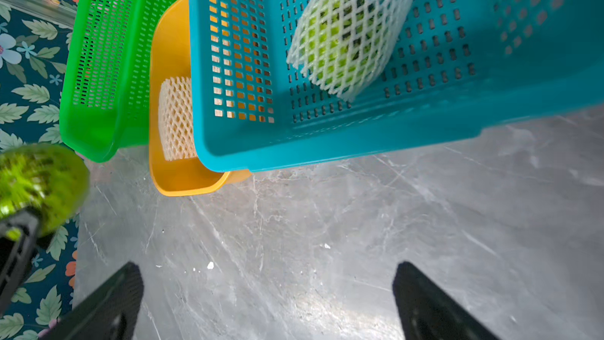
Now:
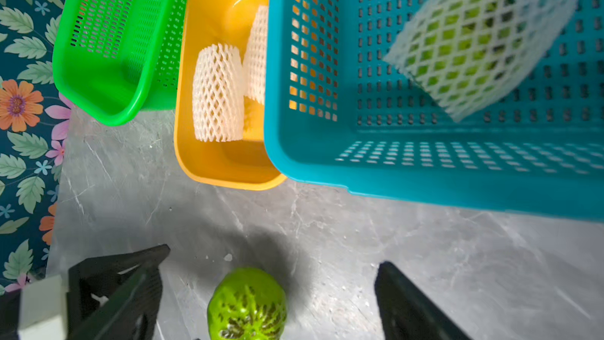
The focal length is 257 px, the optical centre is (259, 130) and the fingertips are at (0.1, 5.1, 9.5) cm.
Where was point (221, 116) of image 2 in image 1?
[181, 135]
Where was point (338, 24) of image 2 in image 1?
[266, 43]
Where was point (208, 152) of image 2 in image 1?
[179, 169]
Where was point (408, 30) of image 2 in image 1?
[294, 36]
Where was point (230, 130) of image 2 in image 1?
[191, 147]
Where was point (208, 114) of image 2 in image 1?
[174, 136]
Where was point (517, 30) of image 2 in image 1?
[357, 19]
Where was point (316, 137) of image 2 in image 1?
[244, 135]
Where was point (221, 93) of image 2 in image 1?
[182, 117]
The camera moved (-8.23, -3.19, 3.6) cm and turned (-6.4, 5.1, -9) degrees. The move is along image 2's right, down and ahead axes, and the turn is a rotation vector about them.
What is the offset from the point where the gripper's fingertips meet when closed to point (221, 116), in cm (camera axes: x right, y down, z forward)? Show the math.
In image 1: (181, 135)
Lens distortion: small
Corrected for the turn = (181, 135) rotated by (6.4, -5.1, 9) degrees = (157, 91)
Disparity in x = 157 - 221 = -64 px
Pixels from centre = 157 - 259 = -102 px
Depth = (focal length * move right - pixels from centre * move ahead) / disparity = (257 * (-8.23) - (-102) * 3.6) / (-64) = (-2115.11 - (-367.2)) / (-64) = -1747.91 / (-64) = 27.3 cm
Right of the camera = (x - centre x) * depth / focal length = (221 - 259) * 27.3 / 257 = -4.0 cm
Down from the camera = (y - centre y) * depth / focal length = (116 - 130) * 27.3 / 257 = -1.5 cm
Offset = (right, down, depth) - fingertips = (-4.0, -1.5, 27.3) - (0.1, 5.1, 9.5) = (-4.1, -6.6, 17.8) cm
Is that point where the fingertips would close? no
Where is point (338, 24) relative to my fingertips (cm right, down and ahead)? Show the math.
In image 1: (266, 43)
Lens distortion: small
Corrected for the turn = (266, 43) rotated by (6.4, -5.1, 9) degrees = (259, 10)
Disparity in x = 259 - 338 = -79 px
Pixels from centre = 259 - 259 = 0 px
Depth = (focal length * move right - pixels from centre * move ahead) / disparity = (257 * (-8.23) - 0 * 3.6) / (-79) = (-2115.11 - 0) / (-79) = -2115.11 / (-79) = 26.8 cm
Right of the camera ≈ 8.2 cm
Down from the camera ≈ -10.3 cm
Offset = (right, down, depth) - fingertips = (8.2, -10.3, 26.8) - (0.1, 5.1, 9.5) = (8.1, -15.4, 17.3) cm
Is that point where the fingertips would close? no
